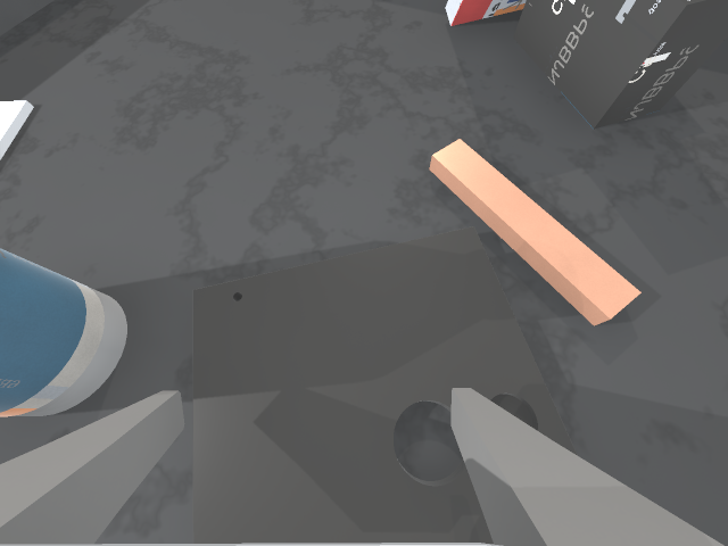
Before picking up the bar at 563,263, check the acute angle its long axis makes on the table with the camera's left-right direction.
55°.

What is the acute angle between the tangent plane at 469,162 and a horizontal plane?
0°.

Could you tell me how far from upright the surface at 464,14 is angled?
25°.

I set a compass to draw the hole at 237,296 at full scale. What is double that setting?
0.5 cm.

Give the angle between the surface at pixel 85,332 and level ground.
90°.

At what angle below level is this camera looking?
66°.

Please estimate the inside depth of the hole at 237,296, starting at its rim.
0.7 cm.

